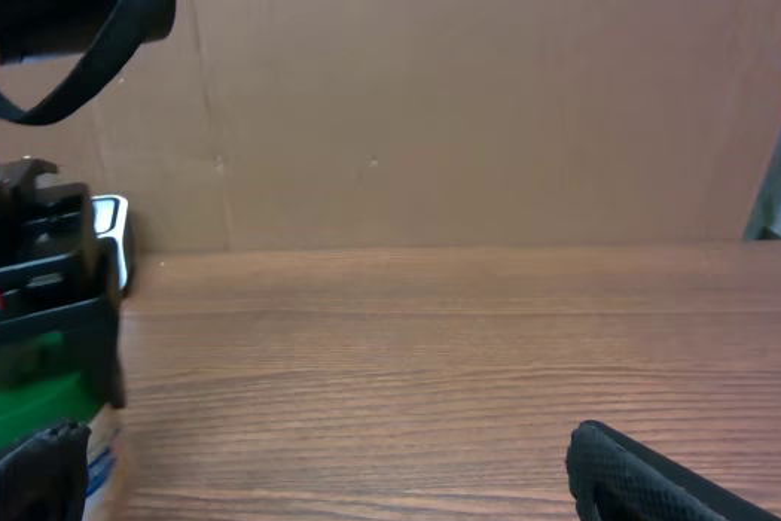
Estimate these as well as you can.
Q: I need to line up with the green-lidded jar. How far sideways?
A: left: 12.9cm
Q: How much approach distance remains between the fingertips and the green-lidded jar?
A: 7.8cm
